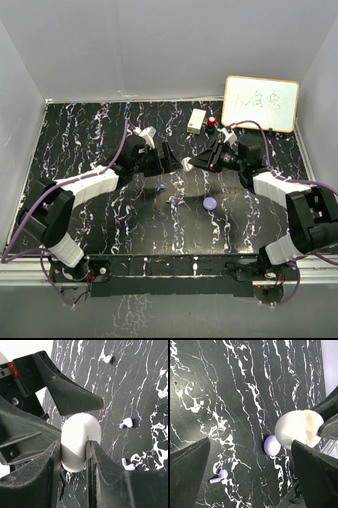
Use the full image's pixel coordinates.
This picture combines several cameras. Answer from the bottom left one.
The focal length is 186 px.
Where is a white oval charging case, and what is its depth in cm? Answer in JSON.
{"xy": [77, 435], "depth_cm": 14.0}
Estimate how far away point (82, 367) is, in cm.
47.5
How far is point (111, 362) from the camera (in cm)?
36.1
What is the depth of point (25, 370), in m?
0.246
